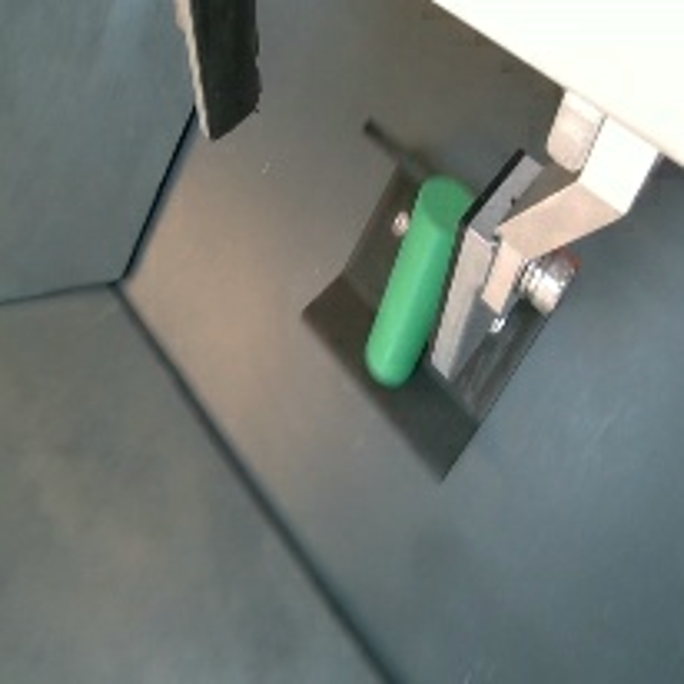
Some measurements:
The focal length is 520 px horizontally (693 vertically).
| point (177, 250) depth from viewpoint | 0.433 meters |
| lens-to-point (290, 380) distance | 0.393 meters |
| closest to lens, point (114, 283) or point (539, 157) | point (539, 157) |
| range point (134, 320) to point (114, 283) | 0.040 meters |
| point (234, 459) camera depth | 0.418 meters |
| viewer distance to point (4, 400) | 0.409 meters |
